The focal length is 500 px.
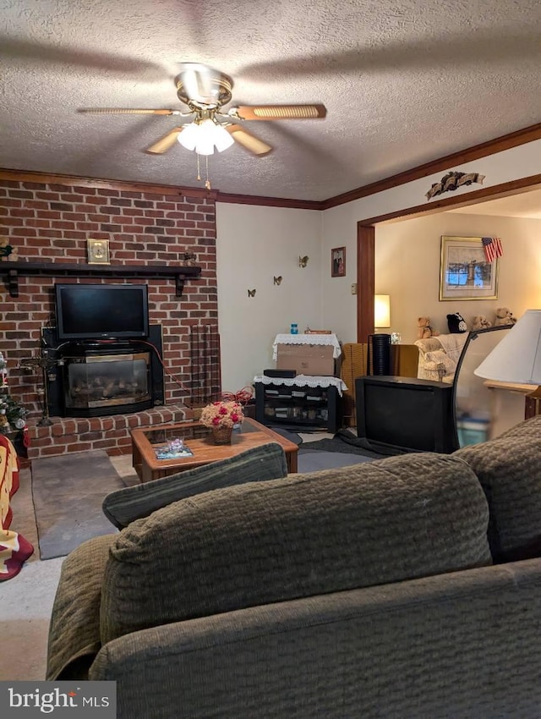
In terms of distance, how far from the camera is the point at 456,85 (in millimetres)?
2584

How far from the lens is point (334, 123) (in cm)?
308

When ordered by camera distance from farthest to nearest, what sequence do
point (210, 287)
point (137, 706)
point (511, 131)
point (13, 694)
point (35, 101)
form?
point (210, 287)
point (511, 131)
point (35, 101)
point (13, 694)
point (137, 706)

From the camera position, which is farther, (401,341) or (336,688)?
(401,341)

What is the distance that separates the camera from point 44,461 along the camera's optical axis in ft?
12.8

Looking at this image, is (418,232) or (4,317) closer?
(4,317)

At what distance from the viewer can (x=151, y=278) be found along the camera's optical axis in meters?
4.73

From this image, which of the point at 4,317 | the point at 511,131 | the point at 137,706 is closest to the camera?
the point at 137,706

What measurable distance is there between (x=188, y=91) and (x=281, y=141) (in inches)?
40.5

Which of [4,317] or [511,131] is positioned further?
[4,317]

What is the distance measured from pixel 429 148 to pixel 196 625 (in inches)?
146

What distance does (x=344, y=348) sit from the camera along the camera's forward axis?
16.6 ft

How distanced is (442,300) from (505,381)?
195 inches

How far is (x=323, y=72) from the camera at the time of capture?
2441mm

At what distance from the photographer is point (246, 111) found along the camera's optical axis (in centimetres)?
251

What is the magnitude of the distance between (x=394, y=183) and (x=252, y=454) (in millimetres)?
3897

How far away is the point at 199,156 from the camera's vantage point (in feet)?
12.4

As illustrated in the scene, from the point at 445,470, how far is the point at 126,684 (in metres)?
0.67

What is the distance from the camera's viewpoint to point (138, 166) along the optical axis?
4020 mm

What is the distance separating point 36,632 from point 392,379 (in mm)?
2959

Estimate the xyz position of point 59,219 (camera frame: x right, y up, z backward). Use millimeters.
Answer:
(-1814, 1204, -4332)

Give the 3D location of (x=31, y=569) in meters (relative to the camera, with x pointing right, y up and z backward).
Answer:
(-1.14, -1.00, -2.40)

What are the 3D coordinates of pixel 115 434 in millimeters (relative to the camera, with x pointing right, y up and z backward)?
(-1315, -634, -4270)
